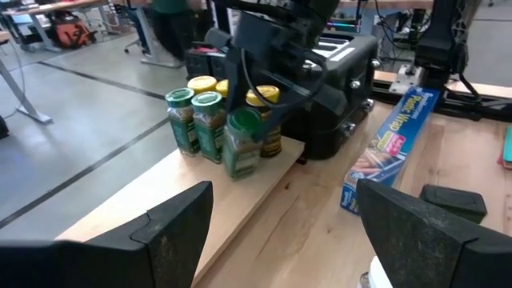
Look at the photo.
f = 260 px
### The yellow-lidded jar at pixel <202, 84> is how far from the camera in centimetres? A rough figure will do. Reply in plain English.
The yellow-lidded jar at pixel <202, 84> sits about 42 cm away.

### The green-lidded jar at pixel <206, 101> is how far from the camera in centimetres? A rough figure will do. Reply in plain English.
The green-lidded jar at pixel <206, 101> sits about 38 cm away.

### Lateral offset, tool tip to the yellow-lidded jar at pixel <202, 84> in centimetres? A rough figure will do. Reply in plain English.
10 cm to the left to line up with the yellow-lidded jar at pixel <202, 84>.

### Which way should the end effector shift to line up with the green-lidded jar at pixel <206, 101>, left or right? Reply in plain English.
Left, that's it.

